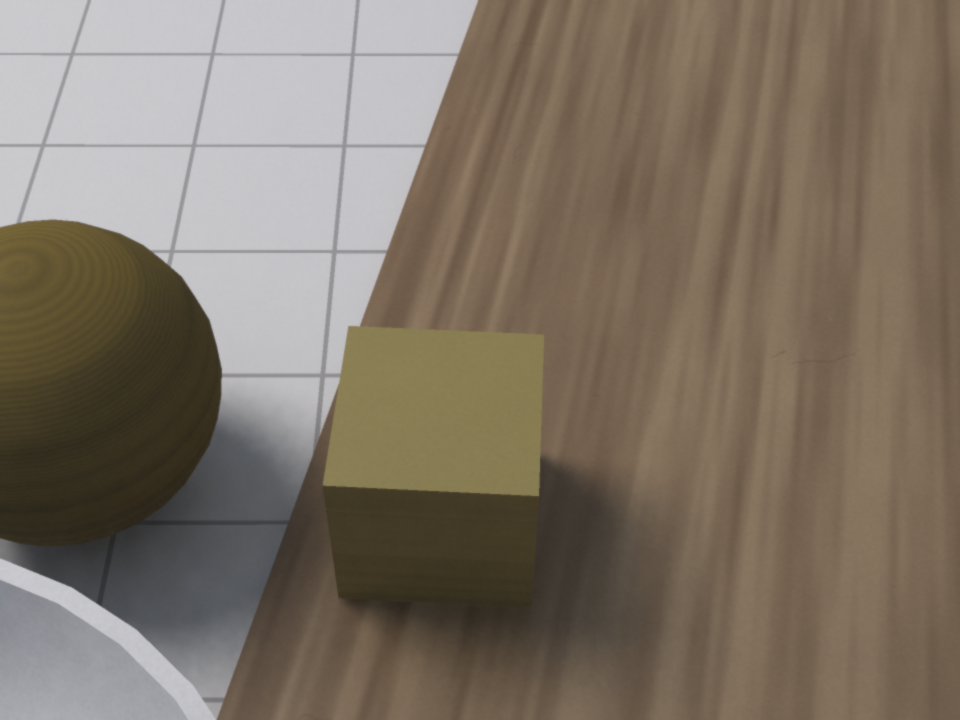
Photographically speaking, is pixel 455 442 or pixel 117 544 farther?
pixel 117 544

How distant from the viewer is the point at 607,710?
224mm

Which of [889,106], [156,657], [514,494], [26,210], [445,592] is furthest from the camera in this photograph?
[889,106]

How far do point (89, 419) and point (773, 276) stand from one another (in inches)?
5.92

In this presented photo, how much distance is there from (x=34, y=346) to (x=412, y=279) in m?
0.099

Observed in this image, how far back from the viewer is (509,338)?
0.233 meters

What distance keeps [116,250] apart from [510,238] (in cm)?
10.0

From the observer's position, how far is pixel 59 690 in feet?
0.655

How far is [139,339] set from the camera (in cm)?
21.7

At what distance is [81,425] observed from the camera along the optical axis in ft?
0.692

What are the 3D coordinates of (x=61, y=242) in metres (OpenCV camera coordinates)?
(-0.069, -0.019, 0.221)

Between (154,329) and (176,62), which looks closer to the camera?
(154,329)

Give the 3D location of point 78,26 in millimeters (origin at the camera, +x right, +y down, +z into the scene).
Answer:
(-105, -87, 352)

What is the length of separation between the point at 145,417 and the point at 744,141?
168 millimetres

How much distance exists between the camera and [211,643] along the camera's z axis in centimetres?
23.4

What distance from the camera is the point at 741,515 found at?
0.250 metres

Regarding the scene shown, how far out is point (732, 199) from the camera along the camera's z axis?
307 mm
